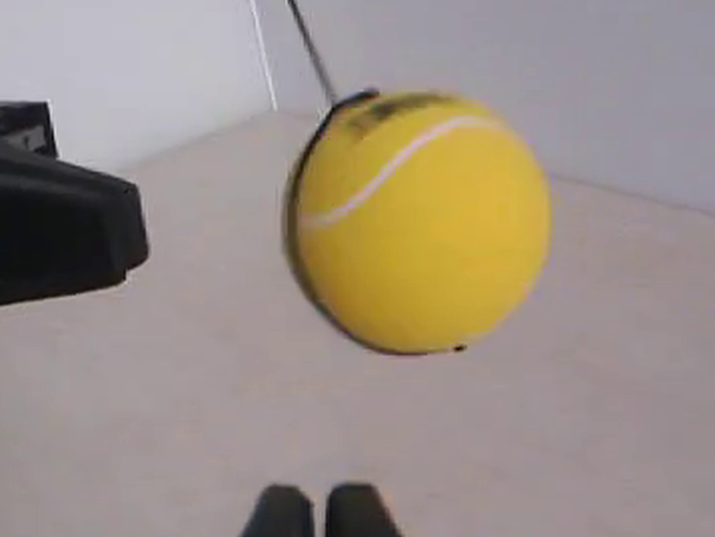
What distance is pixel (306, 10) from the camera at (cm)? No need to be exact.
About 93 centimetres.
How do pixel (330, 408) and pixel (212, 124) compare, which is closer to the camera?
Pixel (330, 408).
Given pixel (246, 70) and pixel (530, 384), return the one closer to the camera.
Pixel (530, 384).
